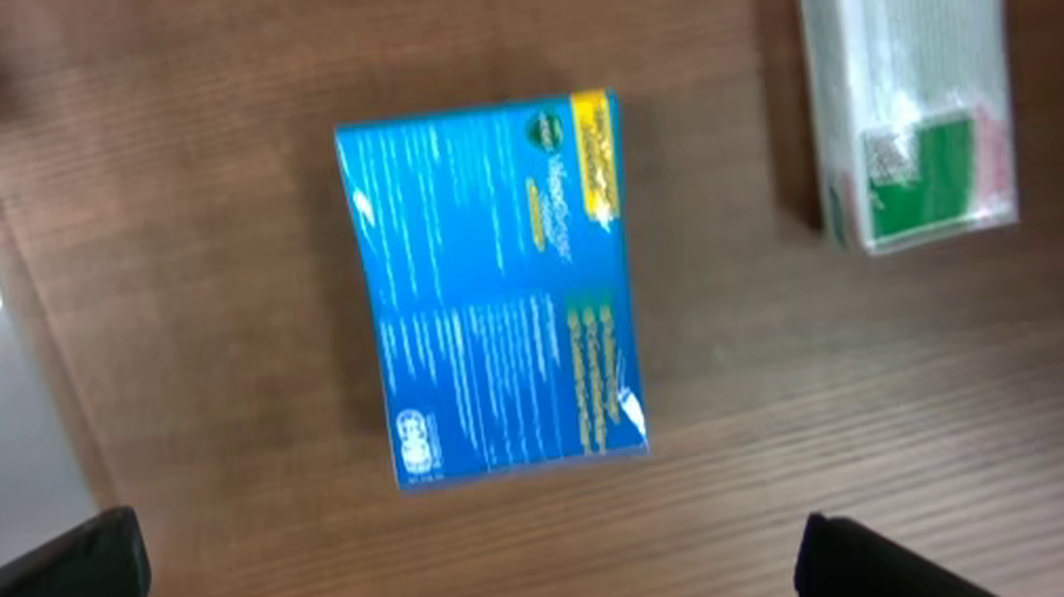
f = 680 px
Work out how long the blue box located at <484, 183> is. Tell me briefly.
Somewhere around 0.109 m.
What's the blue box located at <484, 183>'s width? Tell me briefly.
0.075 m wide.
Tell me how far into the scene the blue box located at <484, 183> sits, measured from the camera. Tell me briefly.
0.195 m.
